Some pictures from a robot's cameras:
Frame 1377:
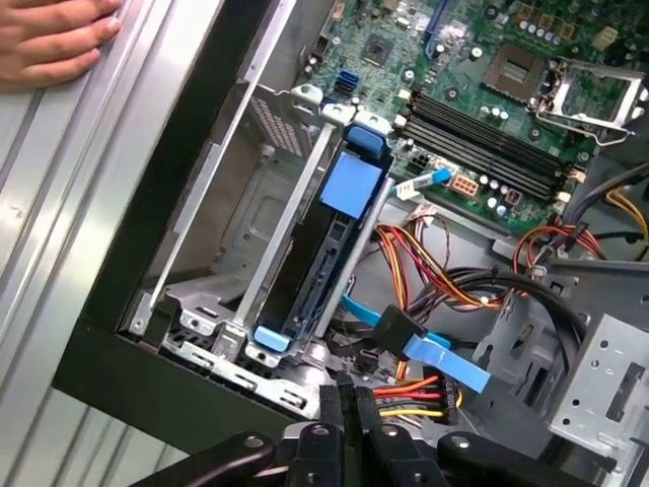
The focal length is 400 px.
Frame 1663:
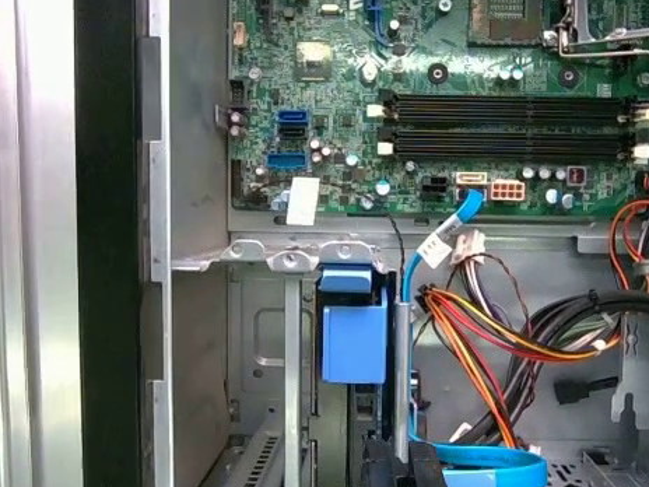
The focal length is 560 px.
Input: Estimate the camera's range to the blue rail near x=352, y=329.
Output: Estimated at 18.6 cm.
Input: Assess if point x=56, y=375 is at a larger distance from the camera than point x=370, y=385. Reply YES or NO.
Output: YES
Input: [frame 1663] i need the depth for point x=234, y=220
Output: 33.8 cm from the camera.
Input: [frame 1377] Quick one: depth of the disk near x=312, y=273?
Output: It's about 19.8 cm away.
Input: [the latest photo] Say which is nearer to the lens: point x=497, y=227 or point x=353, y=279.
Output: Point x=353, y=279 is in front.
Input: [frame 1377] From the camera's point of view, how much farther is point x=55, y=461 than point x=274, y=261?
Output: 16.4 cm farther.
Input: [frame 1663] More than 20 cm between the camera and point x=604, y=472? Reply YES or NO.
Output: YES
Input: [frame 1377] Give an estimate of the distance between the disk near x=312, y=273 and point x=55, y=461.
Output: Roughly 34.4 cm in a straight line.
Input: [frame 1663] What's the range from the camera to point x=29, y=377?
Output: The camera is 36.9 cm from point x=29, y=377.
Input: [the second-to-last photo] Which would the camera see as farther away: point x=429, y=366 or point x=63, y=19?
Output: Point x=63, y=19 sits farther back.
